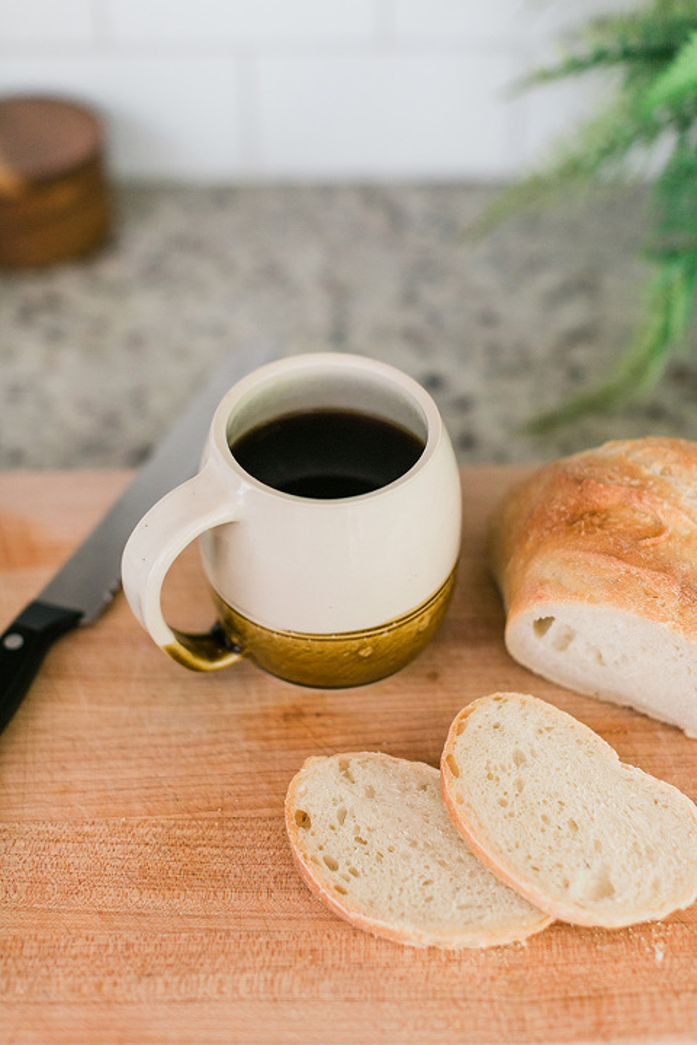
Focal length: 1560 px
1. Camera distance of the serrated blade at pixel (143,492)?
653mm.
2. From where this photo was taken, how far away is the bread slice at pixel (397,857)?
537mm.
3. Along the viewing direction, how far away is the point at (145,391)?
874mm.
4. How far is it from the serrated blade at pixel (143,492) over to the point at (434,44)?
404mm.
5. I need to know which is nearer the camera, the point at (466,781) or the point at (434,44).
The point at (466,781).
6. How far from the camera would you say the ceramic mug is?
528mm.
